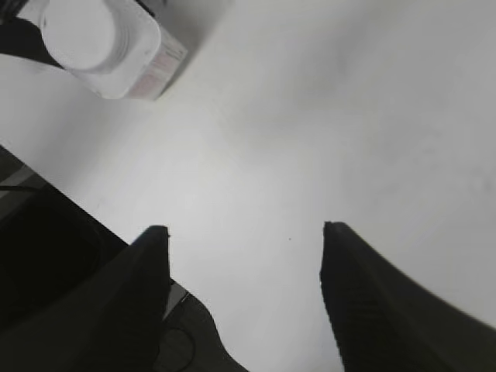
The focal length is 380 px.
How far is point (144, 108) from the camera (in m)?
0.322
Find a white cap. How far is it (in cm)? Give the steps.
Position in the image: (83, 34)
Opposite edges: (43, 36), (125, 36)
Size in pixels = 125 - 43 = 82 px
Real size ≈ 4.0 cm
Depth = focal length · real size / size in pixels = 380 · 4.0 / 82 = 18.5 cm
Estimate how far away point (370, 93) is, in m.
0.311
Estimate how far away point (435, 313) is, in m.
0.072
